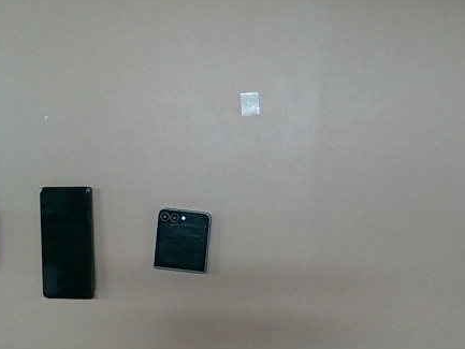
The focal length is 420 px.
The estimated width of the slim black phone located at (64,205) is 72 millimeters.
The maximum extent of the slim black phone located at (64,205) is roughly 155 millimeters.
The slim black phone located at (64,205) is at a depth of 568 millimeters.
